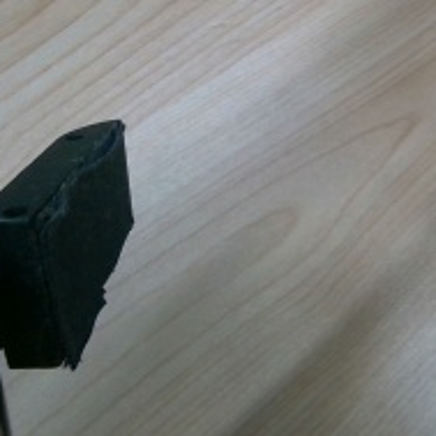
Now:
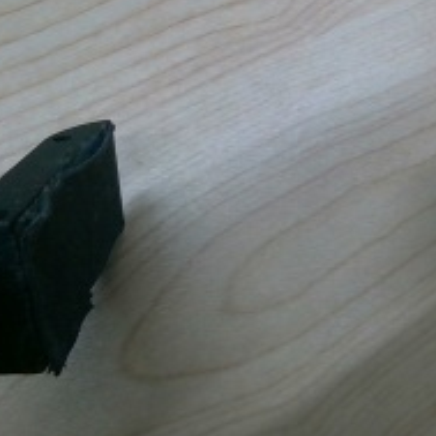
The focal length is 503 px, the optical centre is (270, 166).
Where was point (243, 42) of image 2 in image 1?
out of view
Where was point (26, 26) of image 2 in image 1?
out of view
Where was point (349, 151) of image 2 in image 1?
hidden
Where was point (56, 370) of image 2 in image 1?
on the gripper
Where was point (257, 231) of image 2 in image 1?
out of view
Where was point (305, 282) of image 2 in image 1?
out of view
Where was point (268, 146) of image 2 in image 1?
out of view
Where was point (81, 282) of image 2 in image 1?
on the gripper
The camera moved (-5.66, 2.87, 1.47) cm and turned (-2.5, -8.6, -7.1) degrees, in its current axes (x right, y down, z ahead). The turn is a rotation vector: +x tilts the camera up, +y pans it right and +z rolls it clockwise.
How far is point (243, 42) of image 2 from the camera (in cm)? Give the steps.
Same point in image 1: out of view, so can't triangulate
Estimated depth ≈ 12.1 cm
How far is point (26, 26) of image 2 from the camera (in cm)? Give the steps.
Same point in image 1: out of view, so can't triangulate
Estimated depth ≈ 12.3 cm
